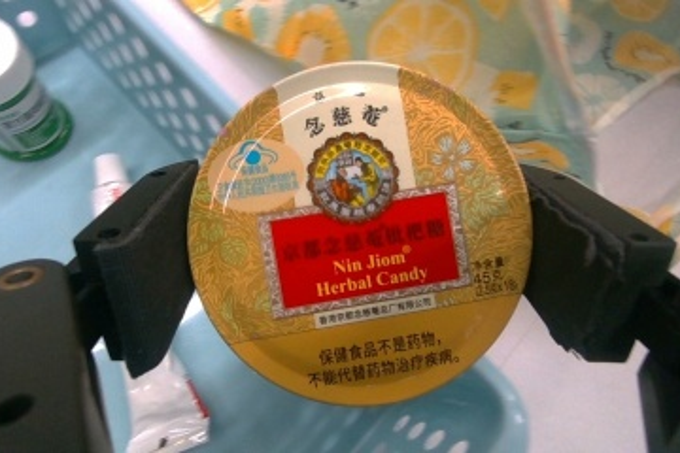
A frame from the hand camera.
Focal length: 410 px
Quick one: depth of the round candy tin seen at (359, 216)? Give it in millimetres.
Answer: About 77 mm.
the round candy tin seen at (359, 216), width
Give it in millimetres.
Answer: About 65 mm.
